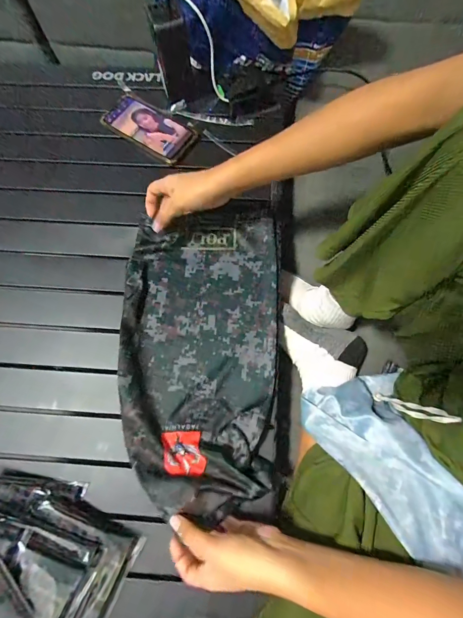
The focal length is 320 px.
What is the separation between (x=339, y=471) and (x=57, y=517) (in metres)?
0.34

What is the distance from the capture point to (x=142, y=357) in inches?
17.64

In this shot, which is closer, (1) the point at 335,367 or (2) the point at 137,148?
(1) the point at 335,367

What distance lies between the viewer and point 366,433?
1.349ft

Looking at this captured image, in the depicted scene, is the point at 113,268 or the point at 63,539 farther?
the point at 113,268

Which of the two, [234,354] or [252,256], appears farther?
[252,256]

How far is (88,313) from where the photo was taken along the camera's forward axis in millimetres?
474

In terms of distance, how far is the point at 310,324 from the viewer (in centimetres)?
51.4

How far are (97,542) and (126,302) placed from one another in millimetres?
292

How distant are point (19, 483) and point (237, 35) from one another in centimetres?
75.8

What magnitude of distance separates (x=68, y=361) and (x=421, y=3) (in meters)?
1.33

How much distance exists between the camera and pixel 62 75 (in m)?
0.96

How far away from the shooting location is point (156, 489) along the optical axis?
14.55 inches

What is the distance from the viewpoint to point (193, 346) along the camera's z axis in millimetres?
456

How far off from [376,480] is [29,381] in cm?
47.5

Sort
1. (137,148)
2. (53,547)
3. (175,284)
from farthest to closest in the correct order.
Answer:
(137,148), (175,284), (53,547)

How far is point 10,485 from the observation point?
37.4 centimetres

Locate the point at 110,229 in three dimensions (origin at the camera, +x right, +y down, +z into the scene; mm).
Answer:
(-196, -129, 511)

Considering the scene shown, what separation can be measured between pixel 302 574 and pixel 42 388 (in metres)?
0.39

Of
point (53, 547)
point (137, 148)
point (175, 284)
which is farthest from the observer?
point (137, 148)

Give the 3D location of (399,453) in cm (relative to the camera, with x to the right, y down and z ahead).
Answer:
(20.2, 17.3, 38.0)

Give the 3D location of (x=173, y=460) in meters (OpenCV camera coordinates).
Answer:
(-0.074, 0.191, 0.400)

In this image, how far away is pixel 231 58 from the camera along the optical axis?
598mm
